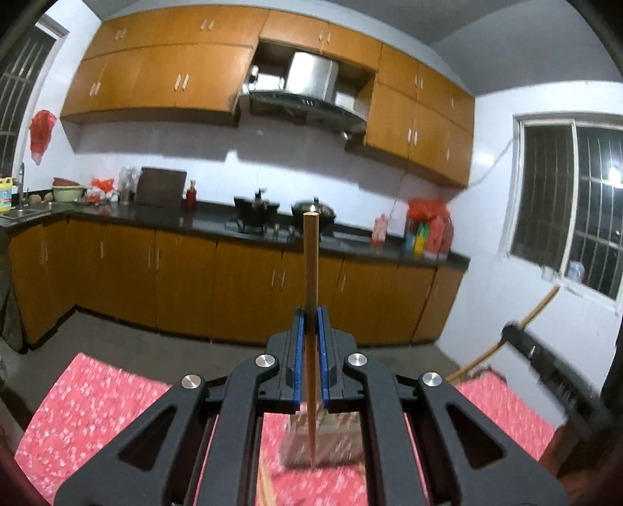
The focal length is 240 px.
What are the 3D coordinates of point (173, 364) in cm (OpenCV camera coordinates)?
(-79.5, 64.5, 112.3)

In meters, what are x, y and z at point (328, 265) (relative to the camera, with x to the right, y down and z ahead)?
(0.103, 0.074, 1.447)

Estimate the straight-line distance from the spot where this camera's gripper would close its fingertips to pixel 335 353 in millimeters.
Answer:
47

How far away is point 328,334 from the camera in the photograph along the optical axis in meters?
0.10

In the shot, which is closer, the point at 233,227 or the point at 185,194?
the point at 233,227

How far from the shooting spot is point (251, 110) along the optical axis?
4.930 feet

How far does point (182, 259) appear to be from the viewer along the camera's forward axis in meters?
1.23

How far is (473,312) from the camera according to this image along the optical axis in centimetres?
160.9

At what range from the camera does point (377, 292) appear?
1587mm

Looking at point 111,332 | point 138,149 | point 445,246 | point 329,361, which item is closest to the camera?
point 329,361

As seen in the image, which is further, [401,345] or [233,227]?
[401,345]

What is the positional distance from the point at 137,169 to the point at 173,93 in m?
0.68

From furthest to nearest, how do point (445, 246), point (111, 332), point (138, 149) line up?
point (445, 246) > point (138, 149) > point (111, 332)

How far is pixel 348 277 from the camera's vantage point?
1.50 m

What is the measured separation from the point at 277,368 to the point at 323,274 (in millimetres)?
1386

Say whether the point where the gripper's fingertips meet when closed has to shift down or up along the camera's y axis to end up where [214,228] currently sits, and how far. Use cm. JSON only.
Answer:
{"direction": "up", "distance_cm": 17.6}

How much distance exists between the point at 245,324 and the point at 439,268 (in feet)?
4.80

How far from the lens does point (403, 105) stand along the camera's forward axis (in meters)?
1.49

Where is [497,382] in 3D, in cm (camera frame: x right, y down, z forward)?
(63.5, 44.3, 54.3)

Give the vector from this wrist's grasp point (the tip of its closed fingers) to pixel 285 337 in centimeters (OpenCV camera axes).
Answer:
(-1.0, -0.1, -3.8)

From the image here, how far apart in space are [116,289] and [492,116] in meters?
3.27

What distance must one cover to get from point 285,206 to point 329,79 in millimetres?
1043

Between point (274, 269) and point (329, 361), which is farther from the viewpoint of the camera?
point (274, 269)

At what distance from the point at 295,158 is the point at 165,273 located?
4.134 feet

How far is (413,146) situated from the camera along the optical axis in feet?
5.24

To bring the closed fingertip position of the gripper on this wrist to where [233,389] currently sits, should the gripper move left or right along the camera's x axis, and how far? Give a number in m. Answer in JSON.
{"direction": "left", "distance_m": 0.024}

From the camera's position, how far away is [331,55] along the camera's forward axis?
128.4cm
